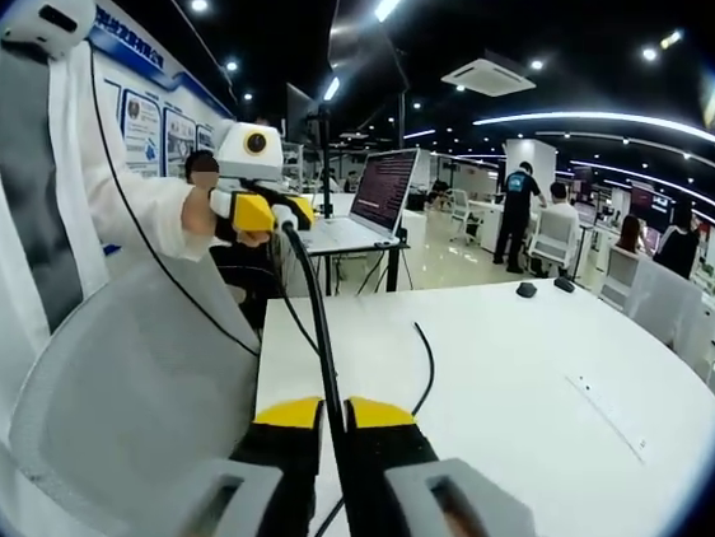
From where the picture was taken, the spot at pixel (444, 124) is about 491.4cm away.
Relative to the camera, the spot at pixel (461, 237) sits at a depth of 443.0cm.
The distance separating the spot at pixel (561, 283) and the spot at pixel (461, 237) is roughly 379.8cm.
